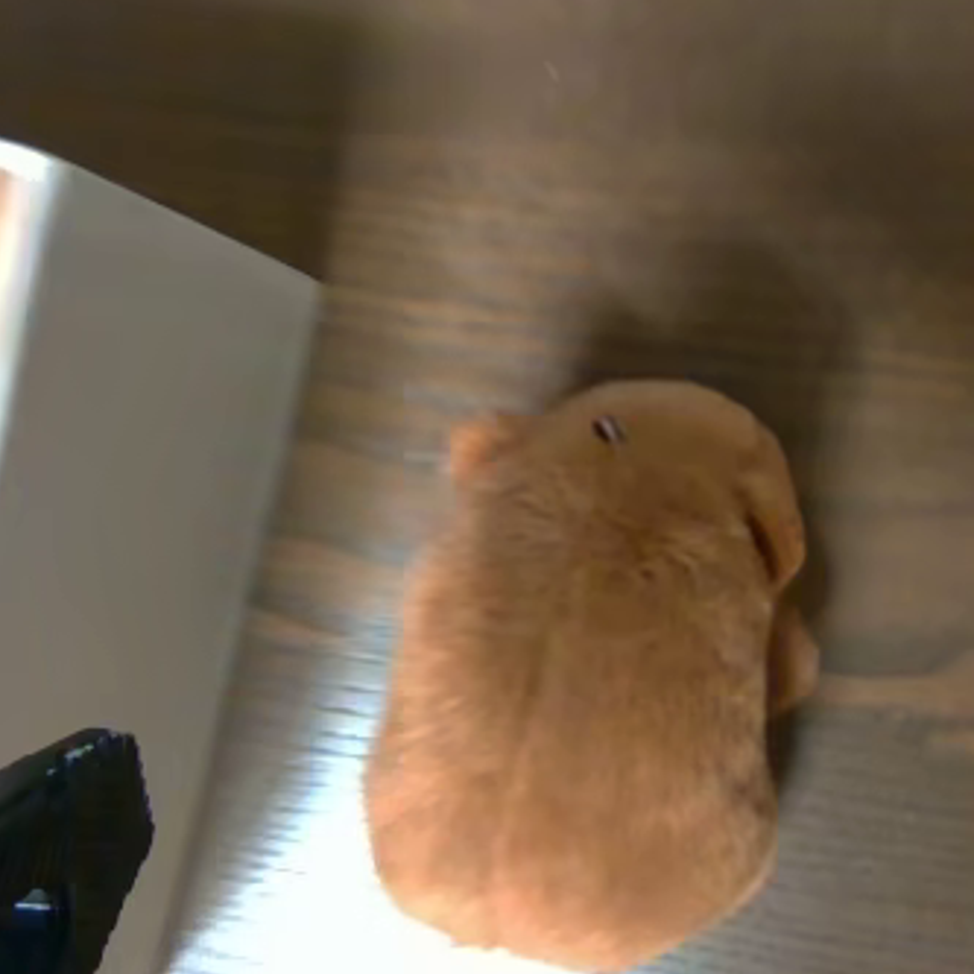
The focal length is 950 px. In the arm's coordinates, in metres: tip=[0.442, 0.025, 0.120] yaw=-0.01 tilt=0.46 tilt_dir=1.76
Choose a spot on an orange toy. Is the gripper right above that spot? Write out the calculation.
Orange toy: pixel (606, 650)
Going straight down, the gripper lands at: (617, 692)
Gap right in the picture ~ -0.001 m
Gap up in the picture ~ 0.006 m
Picture right, in the arm's axes = (cos(yaw), sin(yaw)) = (cos(-0.01), sin(-0.01)) = (1.000, -0.010)
Picture up, in the arm's axes = (-sin(yaw), cos(yaw)) = (0.010, 1.000)
Move = gap right * picture right + gap up * picture up = -0.001 * (1.000, -0.010) + 0.006 * (0.010, 1.000) = (-0.001, 0.006) m
Goal = tip + move = (0.442, 0.025) + (-0.001, 0.006) = (0.441, 0.031) m
Distance to move = sqrt((-0.001)**2 + 0.006**2) = 0.006 m
Lined up (within 0.02 m)? 0.006 < 0.02, so yes
